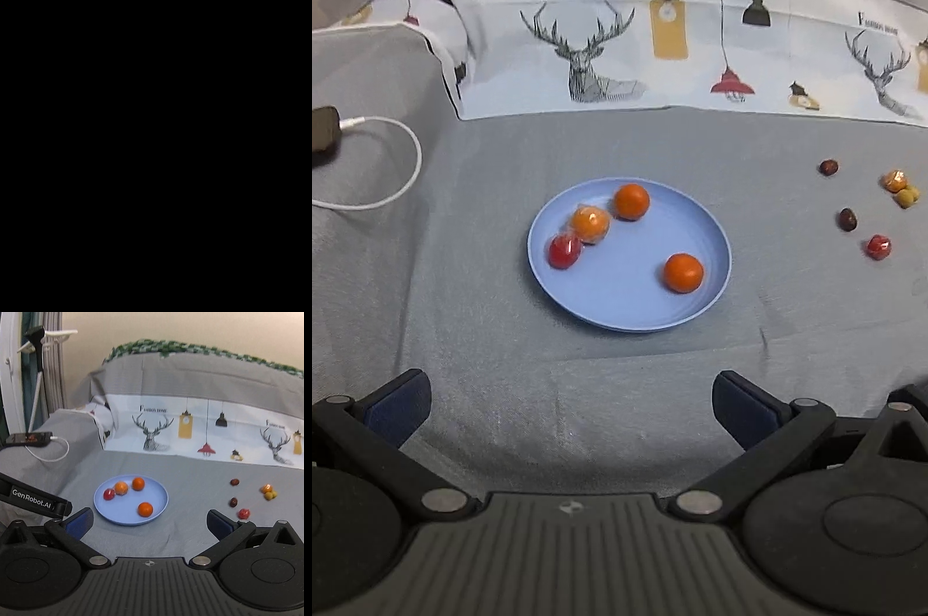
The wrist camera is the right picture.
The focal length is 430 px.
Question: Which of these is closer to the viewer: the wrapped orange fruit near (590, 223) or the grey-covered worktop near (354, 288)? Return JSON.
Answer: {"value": "grey-covered worktop"}

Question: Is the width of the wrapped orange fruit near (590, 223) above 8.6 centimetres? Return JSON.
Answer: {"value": false}

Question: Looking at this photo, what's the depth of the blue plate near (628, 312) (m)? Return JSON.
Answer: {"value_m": 0.40}

